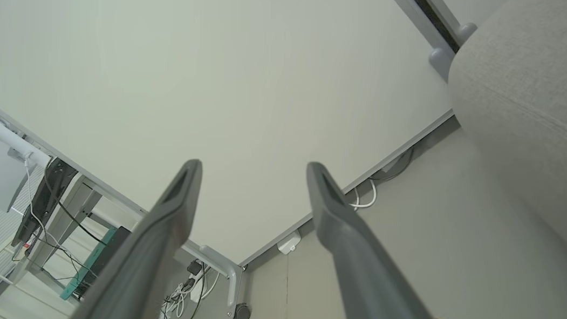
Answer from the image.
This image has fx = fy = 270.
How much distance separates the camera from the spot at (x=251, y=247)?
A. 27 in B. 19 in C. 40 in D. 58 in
C. 40 in

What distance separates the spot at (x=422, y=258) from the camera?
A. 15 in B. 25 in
B. 25 in

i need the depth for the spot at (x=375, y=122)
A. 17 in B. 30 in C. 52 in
B. 30 in

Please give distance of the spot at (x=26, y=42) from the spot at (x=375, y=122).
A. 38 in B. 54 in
A. 38 in

